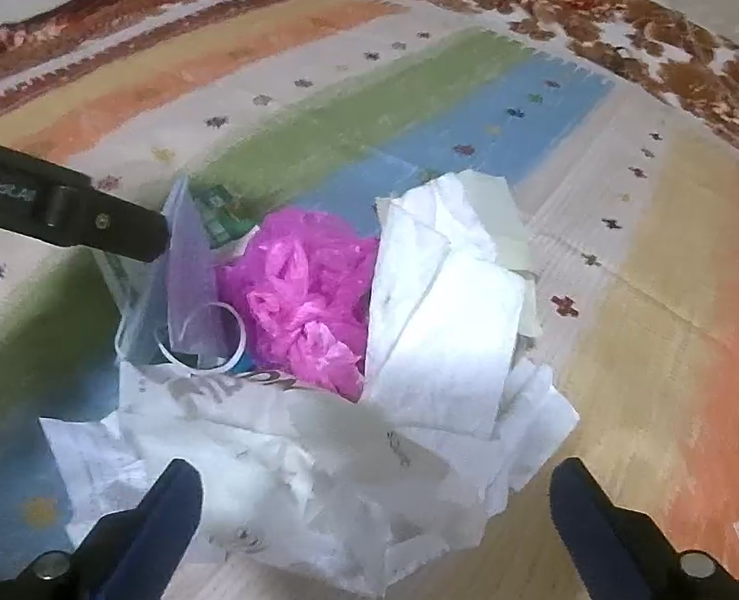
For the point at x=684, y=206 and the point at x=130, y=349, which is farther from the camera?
The point at x=684, y=206.
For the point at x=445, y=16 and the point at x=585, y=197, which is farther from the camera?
The point at x=445, y=16.
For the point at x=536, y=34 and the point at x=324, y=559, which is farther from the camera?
The point at x=536, y=34.
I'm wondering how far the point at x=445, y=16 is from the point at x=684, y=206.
~492 mm.
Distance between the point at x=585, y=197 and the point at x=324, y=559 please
~357 mm.
